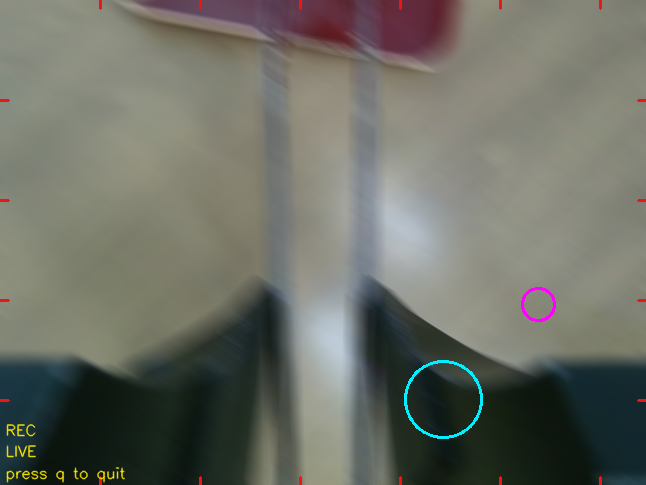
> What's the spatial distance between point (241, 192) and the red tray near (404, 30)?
17.0 cm or so.
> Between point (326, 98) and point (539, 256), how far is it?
Best guess: 20.6 cm.
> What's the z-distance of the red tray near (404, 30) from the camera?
Close to 29.0 cm.
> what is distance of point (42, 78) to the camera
Estimated at 26.8 cm.
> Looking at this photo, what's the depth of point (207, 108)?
Roughly 28.0 cm.
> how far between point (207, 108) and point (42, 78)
About 11.2 cm.
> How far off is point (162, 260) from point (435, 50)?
I get 25.3 cm.
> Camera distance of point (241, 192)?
Looks like 28.4 cm.
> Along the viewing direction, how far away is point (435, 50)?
I'd estimate 29.2 cm.
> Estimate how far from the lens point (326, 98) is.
Maybe 28.8 cm.
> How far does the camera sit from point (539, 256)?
Depth: 31.1 cm.
